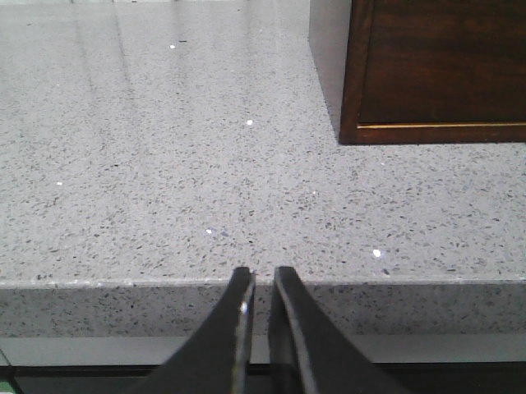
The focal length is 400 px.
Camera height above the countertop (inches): 5.8
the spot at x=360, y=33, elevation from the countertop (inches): 3.0
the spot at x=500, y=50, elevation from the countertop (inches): 2.5
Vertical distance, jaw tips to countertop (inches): 2.1
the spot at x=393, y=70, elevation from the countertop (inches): 2.1
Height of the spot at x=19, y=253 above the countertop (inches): 0.0
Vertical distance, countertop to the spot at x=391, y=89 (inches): 1.6
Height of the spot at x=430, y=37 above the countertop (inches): 2.9
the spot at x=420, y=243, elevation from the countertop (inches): 0.0
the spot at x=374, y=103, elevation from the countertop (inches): 1.2
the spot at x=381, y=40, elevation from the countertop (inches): 2.8
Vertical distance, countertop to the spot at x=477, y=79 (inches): 1.8
